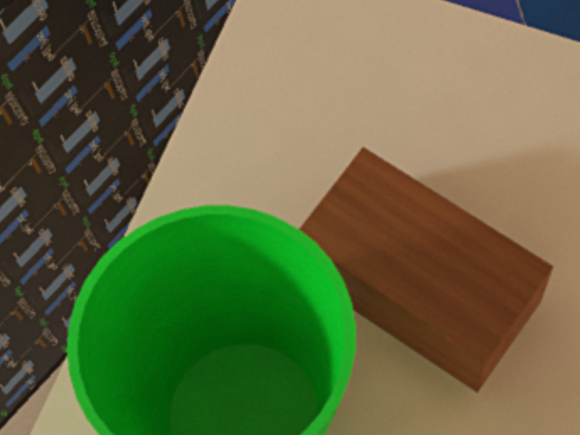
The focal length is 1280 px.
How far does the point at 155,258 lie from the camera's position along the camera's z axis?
1.275ft

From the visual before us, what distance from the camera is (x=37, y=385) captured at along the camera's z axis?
85.9 centimetres

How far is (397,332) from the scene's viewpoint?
17.63 inches

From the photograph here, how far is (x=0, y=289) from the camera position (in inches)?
28.76

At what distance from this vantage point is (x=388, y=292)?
42.3 centimetres

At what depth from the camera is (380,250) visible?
1.407ft
